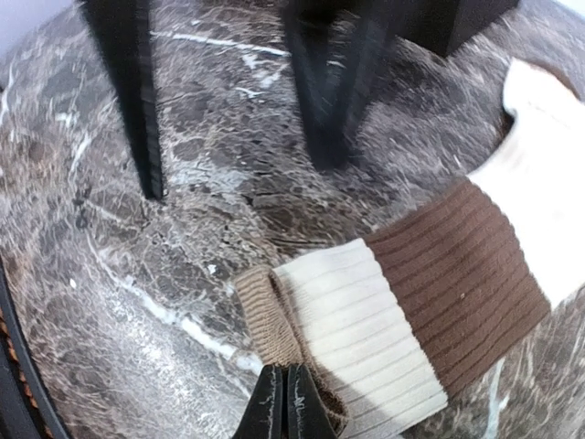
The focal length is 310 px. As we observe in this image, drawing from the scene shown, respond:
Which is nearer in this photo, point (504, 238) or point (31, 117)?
point (504, 238)

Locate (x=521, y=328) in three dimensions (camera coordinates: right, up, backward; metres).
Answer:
(0.095, -0.044, -0.096)

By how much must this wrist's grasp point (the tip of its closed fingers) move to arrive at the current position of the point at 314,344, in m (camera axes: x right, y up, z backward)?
(0.010, 0.008, -0.010)

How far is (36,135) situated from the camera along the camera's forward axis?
18.1 centimetres

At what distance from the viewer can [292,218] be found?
130 millimetres

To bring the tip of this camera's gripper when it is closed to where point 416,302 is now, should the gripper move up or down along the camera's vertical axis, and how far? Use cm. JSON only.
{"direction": "up", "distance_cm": 2.1}

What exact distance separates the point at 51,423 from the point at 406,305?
0.521ft

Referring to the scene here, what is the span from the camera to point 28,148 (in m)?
0.18

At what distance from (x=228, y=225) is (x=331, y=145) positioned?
5.9 cm

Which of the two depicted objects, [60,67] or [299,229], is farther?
[60,67]

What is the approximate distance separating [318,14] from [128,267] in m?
0.13

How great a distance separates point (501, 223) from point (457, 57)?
13.8 cm

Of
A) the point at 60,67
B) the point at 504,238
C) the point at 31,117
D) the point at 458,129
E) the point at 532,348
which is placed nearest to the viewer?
the point at 532,348

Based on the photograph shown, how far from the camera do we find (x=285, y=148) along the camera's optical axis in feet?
0.48

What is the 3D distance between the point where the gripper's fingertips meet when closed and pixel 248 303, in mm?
30

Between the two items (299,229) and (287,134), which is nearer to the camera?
(299,229)

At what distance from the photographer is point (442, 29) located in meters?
0.17

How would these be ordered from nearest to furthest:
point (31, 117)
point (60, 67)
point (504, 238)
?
point (504, 238)
point (31, 117)
point (60, 67)

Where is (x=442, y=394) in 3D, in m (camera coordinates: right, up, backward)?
(0.056, -0.061, -0.089)

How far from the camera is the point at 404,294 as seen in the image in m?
0.11

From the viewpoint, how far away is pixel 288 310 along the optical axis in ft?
0.36

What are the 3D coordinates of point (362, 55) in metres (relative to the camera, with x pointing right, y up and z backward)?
(0.021, 0.044, -0.074)

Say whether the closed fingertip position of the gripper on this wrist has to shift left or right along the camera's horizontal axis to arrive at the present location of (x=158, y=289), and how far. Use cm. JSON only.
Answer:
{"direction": "left", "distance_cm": 5.2}

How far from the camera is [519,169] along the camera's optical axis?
0.13 meters

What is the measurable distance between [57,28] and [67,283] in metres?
0.41

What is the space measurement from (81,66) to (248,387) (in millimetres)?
292

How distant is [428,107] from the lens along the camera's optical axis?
156mm
